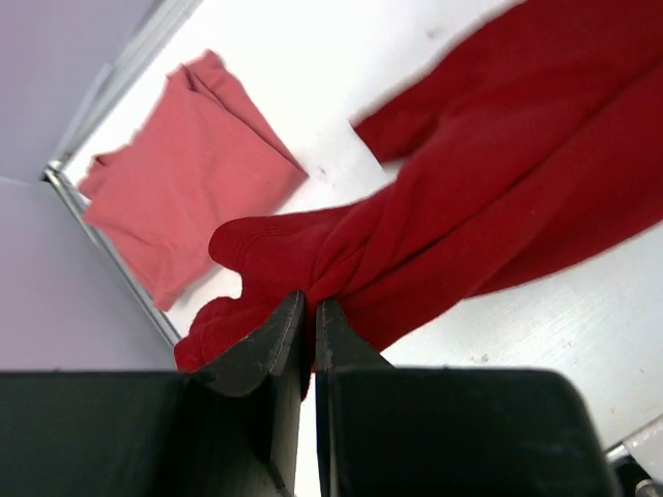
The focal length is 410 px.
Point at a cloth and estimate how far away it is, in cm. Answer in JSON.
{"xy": [205, 165], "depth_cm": 47.5}
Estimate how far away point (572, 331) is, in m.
0.405
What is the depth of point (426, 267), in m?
0.139
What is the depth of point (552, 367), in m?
0.411
